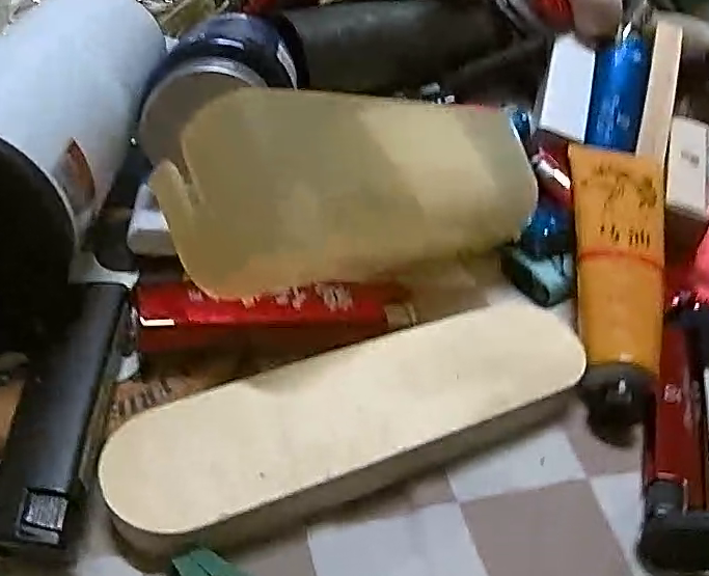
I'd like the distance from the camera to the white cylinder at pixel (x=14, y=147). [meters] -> That's 0.141 meters.
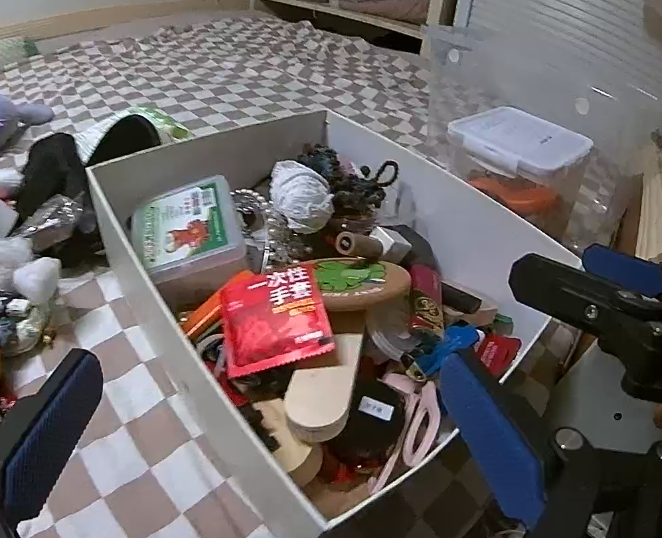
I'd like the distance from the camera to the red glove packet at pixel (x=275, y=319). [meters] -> That's 0.230 meters.
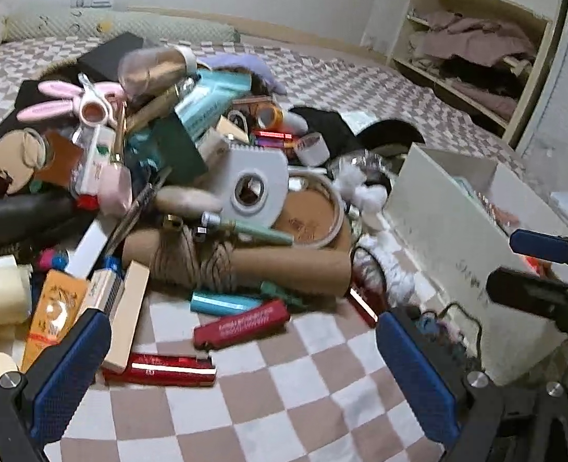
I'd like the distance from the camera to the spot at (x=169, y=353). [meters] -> That's 0.211 meters.
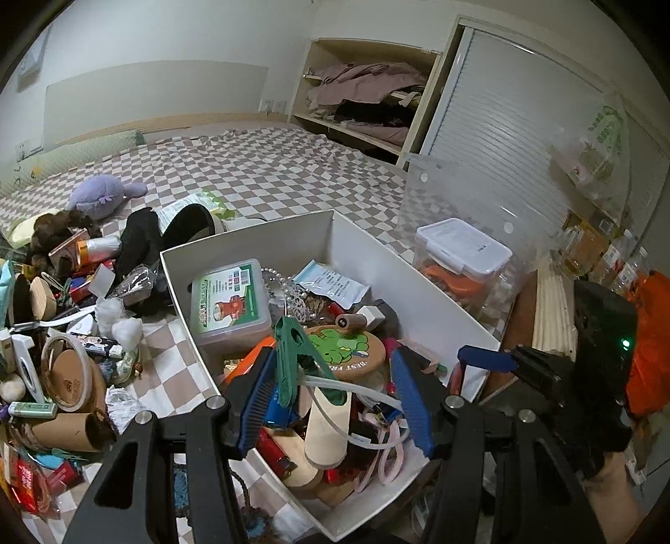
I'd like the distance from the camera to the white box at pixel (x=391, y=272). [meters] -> That's 0.335 meters.
